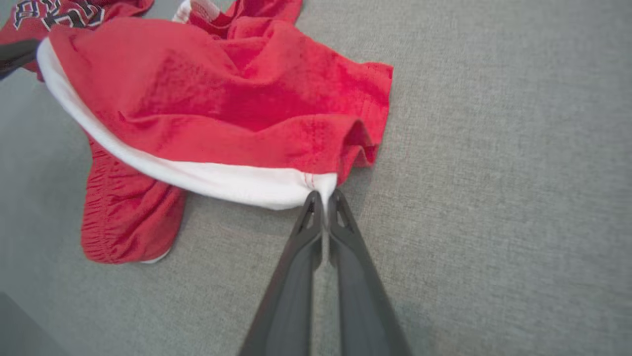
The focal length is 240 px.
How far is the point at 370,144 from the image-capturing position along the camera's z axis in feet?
0.477

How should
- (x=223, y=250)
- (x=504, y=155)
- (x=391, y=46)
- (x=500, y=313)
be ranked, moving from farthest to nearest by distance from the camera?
(x=391, y=46)
(x=223, y=250)
(x=504, y=155)
(x=500, y=313)

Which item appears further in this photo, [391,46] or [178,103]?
[391,46]

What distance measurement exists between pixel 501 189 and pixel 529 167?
2.1cm

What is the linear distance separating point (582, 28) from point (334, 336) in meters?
0.266

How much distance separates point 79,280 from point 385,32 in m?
0.324

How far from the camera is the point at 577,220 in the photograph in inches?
4.68

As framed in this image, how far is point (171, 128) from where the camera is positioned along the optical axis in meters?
0.129

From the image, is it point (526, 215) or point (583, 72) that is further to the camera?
point (583, 72)

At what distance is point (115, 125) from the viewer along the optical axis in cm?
13.4

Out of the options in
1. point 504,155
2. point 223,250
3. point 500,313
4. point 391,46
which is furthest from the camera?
point 391,46

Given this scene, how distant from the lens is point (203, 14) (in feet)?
0.566

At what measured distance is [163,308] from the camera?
16.1 cm

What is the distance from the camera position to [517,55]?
163 mm

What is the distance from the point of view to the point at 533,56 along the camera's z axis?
160 millimetres

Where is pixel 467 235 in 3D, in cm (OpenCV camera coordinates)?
(8.1, 3.1, 12.8)

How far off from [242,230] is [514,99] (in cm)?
19.4

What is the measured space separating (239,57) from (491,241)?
0.173 meters

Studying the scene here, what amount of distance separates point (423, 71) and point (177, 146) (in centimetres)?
16.8

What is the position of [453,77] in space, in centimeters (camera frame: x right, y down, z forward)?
(9.5, -6.8, 16.6)

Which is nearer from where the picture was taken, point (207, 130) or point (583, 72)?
point (207, 130)

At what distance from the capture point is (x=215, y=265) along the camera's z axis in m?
0.159

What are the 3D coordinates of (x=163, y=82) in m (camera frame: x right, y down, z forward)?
(-0.078, -0.048, 0.123)
